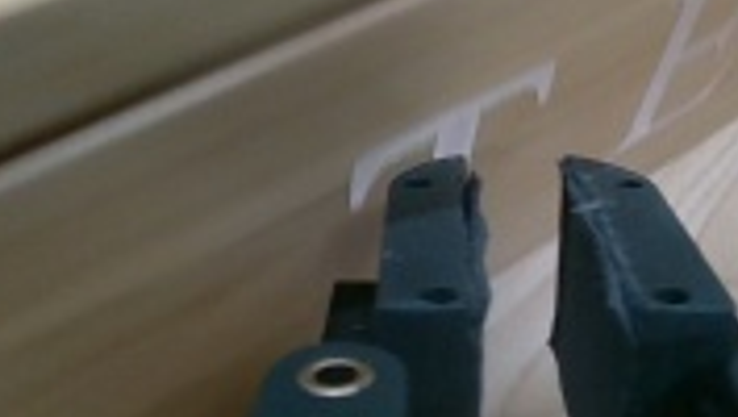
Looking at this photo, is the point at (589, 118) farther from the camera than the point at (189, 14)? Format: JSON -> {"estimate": true}
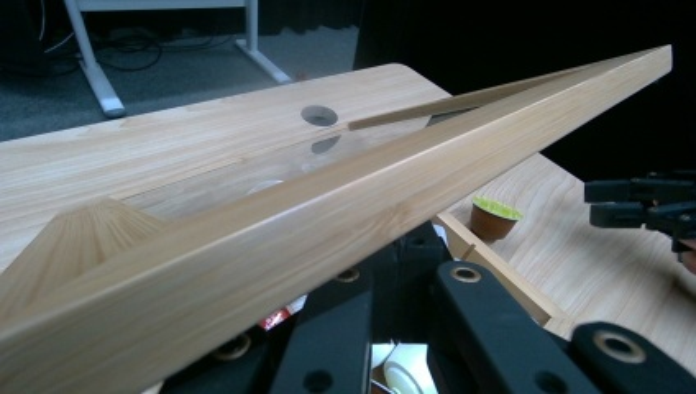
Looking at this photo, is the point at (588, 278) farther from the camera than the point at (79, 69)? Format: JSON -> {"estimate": false}
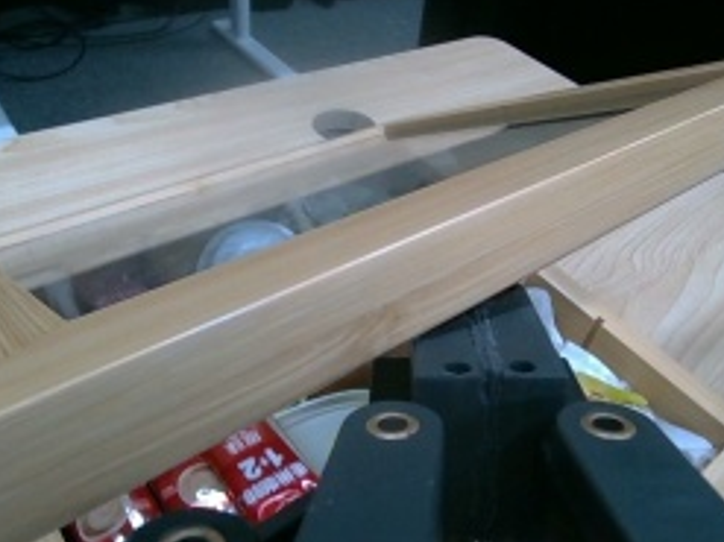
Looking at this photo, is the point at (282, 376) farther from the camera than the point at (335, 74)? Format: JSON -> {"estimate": false}
